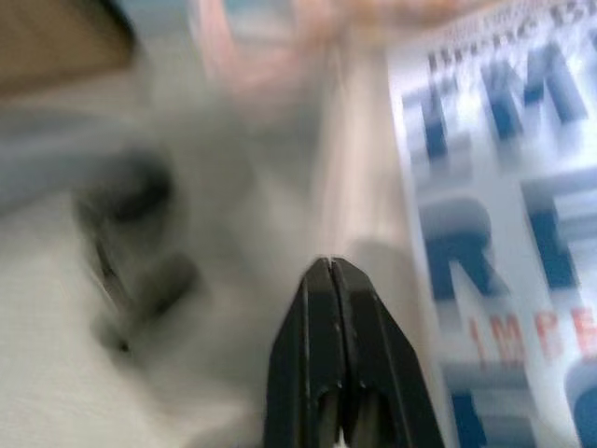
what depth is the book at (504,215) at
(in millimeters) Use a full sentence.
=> Seen from the camera, the book at (504,215) lies at a depth of 126 millimeters.
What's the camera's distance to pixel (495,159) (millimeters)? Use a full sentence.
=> Looking through the camera, pixel (495,159) is about 136 millimeters away.
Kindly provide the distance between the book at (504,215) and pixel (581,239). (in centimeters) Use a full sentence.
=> The book at (504,215) and pixel (581,239) are 2.2 centimeters apart.
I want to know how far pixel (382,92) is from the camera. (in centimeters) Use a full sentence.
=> The range from the camera to pixel (382,92) is 17.8 centimeters.
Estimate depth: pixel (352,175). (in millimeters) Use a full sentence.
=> Relative to the camera, pixel (352,175) sits at a depth of 174 millimeters.
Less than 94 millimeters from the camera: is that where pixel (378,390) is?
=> yes
